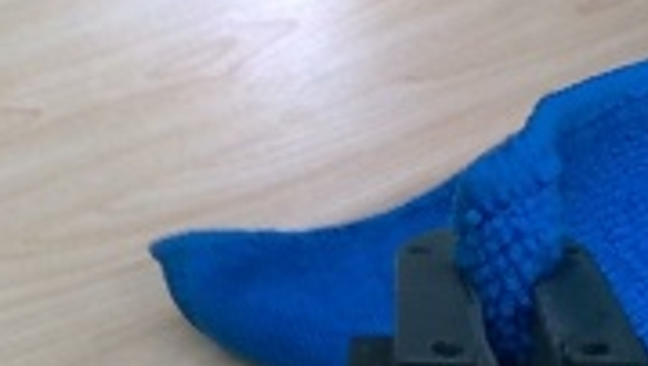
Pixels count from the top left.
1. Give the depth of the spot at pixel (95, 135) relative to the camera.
Around 0.263 metres.
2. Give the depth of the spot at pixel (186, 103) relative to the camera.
Around 0.276 metres.
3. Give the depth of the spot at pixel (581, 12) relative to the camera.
Around 0.327 metres.
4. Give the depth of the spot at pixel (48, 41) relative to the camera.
Around 0.296 metres.
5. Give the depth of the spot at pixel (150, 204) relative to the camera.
Around 0.244 metres.
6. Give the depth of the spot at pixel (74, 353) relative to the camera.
Around 0.207 metres.
